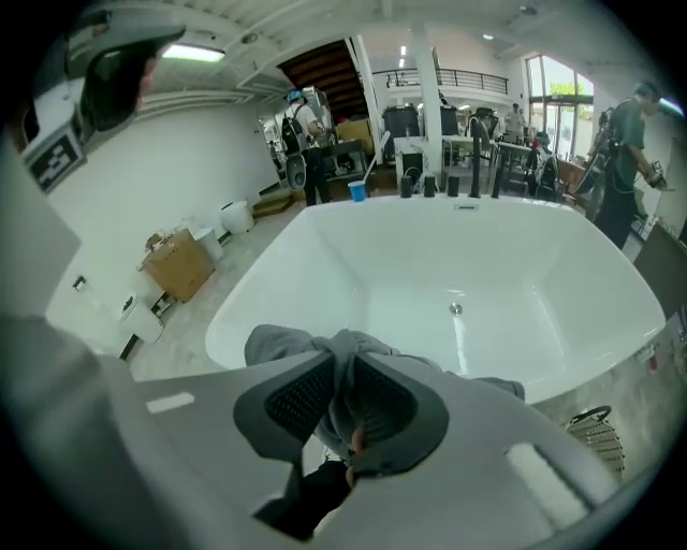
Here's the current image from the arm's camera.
1. The spot at pixel x=467, y=179: how much farther than the spot at pixel x=414, y=162?
Options: 44 centimeters | 417 centimeters | 197 centimeters | 93 centimeters
44 centimeters
2. distance camera the spot at pixel x=398, y=336
Options: 67 centimeters | 275 centimeters | 557 centimeters | 136 centimeters
67 centimeters
3. the spot at pixel x=464, y=287 further from lens than the spot at pixel x=269, y=207
Options: Yes | No
No
4. Compute the norm of the vector from the spot at pixel x=377, y=161 to the spot at pixel x=398, y=336.
Options: 183 centimeters | 283 centimeters
283 centimeters
